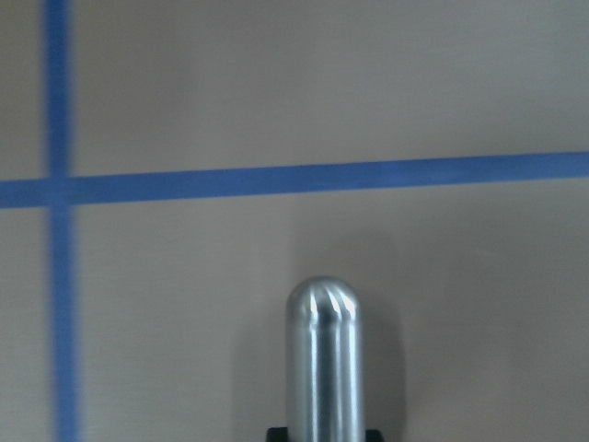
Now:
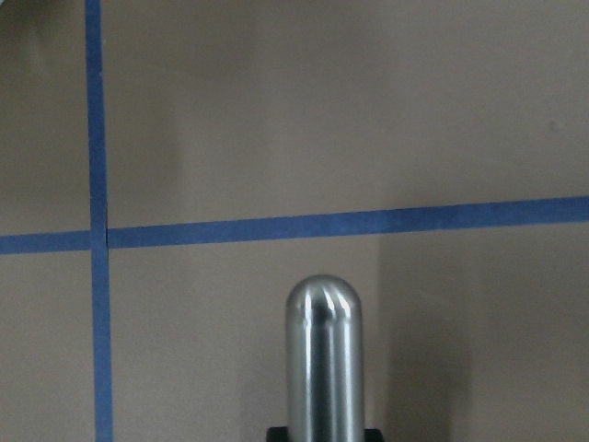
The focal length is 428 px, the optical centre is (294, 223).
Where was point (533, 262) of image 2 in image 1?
out of view
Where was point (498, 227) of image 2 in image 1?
out of view
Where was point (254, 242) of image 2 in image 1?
[369, 191]
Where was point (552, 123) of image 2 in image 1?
out of view
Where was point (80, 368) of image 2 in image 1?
[112, 365]
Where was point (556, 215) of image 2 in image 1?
out of view
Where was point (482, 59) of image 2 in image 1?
out of view
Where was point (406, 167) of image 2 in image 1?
[563, 101]
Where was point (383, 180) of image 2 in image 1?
[536, 116]
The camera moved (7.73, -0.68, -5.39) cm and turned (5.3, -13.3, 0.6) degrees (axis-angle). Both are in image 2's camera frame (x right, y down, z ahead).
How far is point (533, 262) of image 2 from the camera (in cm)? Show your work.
Same point in image 1: out of view, so can't triangulate
Depth by eye ~ 16.5 cm
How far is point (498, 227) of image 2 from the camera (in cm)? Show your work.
Same point in image 1: out of view, so can't triangulate
Depth by eye ~ 16.9 cm
